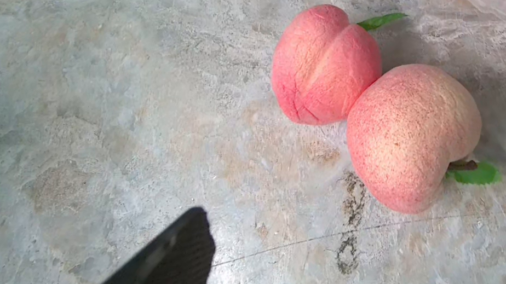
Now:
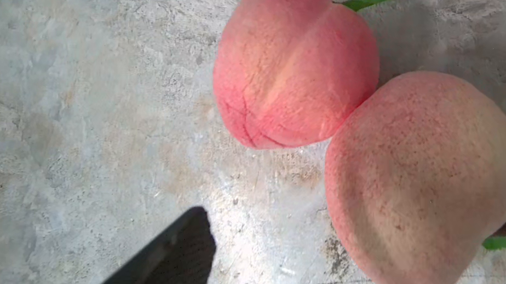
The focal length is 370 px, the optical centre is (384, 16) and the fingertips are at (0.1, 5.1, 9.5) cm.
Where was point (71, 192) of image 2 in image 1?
[143, 182]
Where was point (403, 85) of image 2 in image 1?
[398, 69]
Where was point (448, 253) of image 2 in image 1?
[427, 158]
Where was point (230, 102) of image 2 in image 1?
[286, 84]
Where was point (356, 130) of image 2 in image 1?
[368, 95]
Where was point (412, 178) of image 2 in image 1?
[404, 115]
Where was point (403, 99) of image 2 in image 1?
[397, 75]
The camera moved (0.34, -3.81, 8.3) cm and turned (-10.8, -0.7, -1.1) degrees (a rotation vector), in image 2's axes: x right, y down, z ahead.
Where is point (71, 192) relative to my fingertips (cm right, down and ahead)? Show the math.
Same point in image 1: (143, 182)
Lens distortion: small
Corrected for the turn = (143, 182) rotated by (10.8, 0.7, 1.1) degrees = (162, 99)
Shift in y = 99 - 192 = -93 px
Pixels from centre = 99 - 16 = 83 px
Depth = (focal length * move down - pixels from centre * move ahead) / shift = (370 * (-3.81) - 83 * 8.3) / (-93) = (-1409.7 - 688.9) / (-93) = -2098.6 / (-93) = 22.6 cm
Right of the camera ≈ -19.3 cm
Down from the camera ≈ 10.1 cm
From the fingertips = (right, down, depth) - fingertips = (-19.3, 10.1, 22.6) - (0.1, 5.1, 9.5) = (-19.4, 5.0, 13.1) cm
Would the fingertips close on that exact spot? no
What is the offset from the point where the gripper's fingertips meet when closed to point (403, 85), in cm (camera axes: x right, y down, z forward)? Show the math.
Same point in image 1: (398, 69)
Lens distortion: small
Corrected for the turn = (398, 69) rotated by (10.8, 0.7, 1.1) degrees = (402, -1)
Shift in y = -1 - 85 = -86 px
Pixels from centre = -1 - 16 = -17 px
Depth = (focal length * move down - pixels from centre * move ahead) / shift = (370 * (-3.81) - (-17) * 8.3) / (-86) = (-1409.7 - (-141.1)) / (-86) = -1268.6 / (-86) = 14.8 cm
Right of the camera ≈ 0.8 cm
Down from the camera ≈ 2.6 cm
From the fingertips = (right, down, depth) - fingertips = (0.8, 2.6, 14.8) - (0.1, 5.1, 9.5) = (0.7, -2.5, 5.3) cm
Would the fingertips close on that exact spot? no
